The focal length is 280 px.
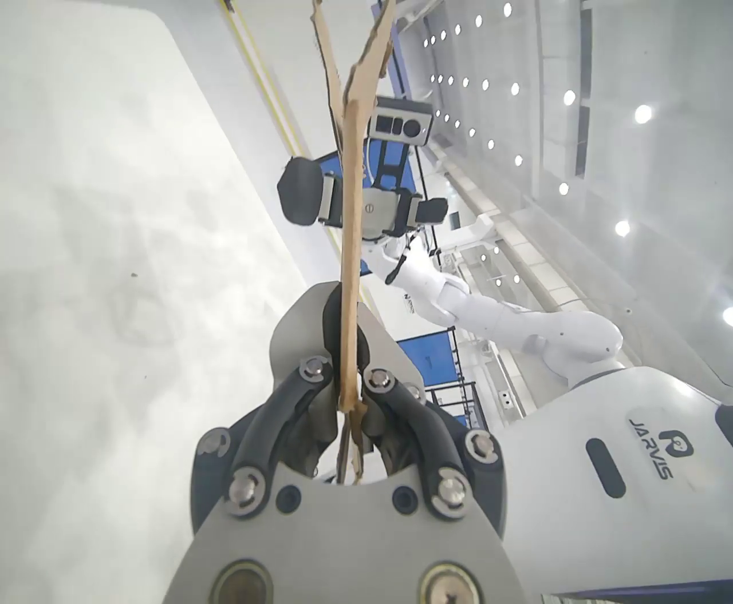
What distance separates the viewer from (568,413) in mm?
374

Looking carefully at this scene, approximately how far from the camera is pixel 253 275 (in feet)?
1.622

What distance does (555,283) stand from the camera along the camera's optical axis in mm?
4939

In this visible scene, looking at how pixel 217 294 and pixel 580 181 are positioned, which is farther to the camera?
pixel 580 181

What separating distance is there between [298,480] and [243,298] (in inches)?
16.60

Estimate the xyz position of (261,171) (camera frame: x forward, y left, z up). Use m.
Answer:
(1.948, 0.635, 0.979)

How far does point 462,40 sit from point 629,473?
782.4 centimetres

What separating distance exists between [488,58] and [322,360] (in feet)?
23.493

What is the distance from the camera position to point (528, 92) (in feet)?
14.253

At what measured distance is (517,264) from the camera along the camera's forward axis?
5.544 metres

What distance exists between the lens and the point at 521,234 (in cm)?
564.8

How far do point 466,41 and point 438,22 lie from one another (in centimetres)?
71.4

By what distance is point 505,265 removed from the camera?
19.366 feet

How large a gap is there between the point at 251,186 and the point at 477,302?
0.514m

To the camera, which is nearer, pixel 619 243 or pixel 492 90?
pixel 619 243

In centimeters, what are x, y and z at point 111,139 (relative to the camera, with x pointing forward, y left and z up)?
(27.6, 25.9, 18.2)

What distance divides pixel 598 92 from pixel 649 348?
3.669m

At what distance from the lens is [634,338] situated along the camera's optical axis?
3945 mm

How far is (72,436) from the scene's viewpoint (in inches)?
7.49

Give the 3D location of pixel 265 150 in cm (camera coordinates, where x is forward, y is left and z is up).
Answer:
(208.9, 65.7, 121.9)

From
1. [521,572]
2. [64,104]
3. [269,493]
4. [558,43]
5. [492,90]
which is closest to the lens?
[269,493]

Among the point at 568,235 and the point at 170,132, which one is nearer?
the point at 170,132

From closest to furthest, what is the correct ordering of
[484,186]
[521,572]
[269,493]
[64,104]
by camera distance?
[269,493] < [64,104] < [521,572] < [484,186]
